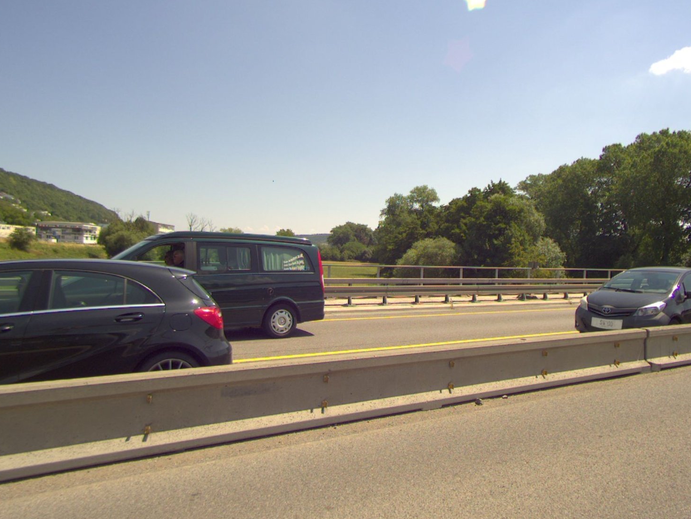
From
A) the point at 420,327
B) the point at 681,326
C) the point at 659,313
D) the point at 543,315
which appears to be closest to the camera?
the point at 681,326

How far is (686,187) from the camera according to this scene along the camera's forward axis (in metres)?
78.0

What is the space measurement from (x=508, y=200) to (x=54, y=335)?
3053 inches

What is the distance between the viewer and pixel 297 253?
9119mm

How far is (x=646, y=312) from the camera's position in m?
8.73

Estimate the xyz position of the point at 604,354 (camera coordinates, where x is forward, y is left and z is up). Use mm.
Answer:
(6411, -3583, -1260)

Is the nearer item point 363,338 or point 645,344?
point 645,344

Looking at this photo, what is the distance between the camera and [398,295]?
54.7ft

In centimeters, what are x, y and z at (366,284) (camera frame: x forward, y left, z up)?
(1462, -65, -75)

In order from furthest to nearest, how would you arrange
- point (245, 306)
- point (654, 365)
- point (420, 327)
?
point (420, 327) > point (654, 365) > point (245, 306)

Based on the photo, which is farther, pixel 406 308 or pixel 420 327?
pixel 406 308

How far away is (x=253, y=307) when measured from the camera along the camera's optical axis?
4753mm

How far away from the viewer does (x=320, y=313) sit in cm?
948

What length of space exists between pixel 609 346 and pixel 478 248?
66.9m

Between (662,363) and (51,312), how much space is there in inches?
313

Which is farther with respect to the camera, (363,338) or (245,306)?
(363,338)

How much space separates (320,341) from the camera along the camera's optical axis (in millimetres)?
8336

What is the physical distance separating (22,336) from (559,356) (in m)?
5.78

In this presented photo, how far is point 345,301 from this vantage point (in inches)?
568

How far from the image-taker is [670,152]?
7637 cm

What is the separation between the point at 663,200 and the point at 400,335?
87.5m

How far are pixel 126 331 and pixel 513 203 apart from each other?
73062mm

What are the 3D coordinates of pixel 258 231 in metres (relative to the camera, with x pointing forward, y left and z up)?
(8.89, 1.67, 0.51)
